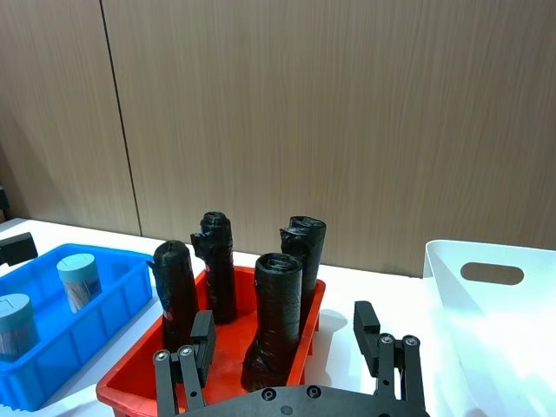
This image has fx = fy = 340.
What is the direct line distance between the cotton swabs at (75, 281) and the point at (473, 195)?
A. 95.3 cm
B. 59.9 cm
B.
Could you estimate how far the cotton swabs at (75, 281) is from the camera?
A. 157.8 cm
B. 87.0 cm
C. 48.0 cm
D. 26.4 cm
C.
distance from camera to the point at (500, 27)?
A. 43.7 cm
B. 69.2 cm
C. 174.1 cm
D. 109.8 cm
A.
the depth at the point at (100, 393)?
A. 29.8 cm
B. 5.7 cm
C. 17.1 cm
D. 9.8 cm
A.
